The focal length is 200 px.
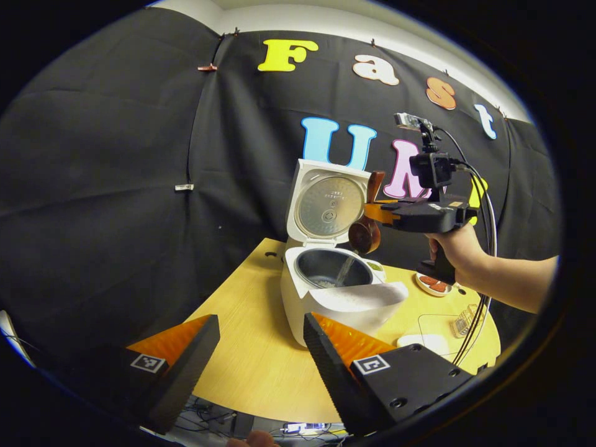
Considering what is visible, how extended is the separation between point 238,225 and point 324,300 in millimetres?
742

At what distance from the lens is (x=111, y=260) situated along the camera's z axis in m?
0.47

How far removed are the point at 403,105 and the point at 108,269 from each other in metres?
1.48

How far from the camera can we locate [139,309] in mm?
614

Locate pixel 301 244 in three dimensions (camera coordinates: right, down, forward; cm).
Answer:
(1.1, 7.1, 58.1)

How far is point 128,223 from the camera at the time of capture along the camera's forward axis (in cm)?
54.0

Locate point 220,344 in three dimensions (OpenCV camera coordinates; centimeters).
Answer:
(-15.2, 29.7, 32.8)

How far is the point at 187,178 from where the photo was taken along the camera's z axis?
2.664 feet

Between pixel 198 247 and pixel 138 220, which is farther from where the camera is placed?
pixel 198 247

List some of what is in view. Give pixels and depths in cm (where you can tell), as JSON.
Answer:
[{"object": "clear tray", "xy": [442, 323]}, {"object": "brown wooden spoon", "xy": [365, 233]}, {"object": "wooden table", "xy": [259, 365], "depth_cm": 29.5}, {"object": "white rice cooker", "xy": [324, 298], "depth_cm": 31.7}, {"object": "small dish", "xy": [433, 285]}, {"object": "dark inner pot", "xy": [324, 268], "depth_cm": 57.4}]

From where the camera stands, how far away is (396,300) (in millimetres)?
335

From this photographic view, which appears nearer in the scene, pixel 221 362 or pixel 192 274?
pixel 221 362

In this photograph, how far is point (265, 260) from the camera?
748mm

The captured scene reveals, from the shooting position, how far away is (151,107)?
471 millimetres

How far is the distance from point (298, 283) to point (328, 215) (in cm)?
23.3

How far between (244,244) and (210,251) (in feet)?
0.62

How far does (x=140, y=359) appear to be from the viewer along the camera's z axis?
0.05 m

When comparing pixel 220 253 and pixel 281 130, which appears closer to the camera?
pixel 281 130
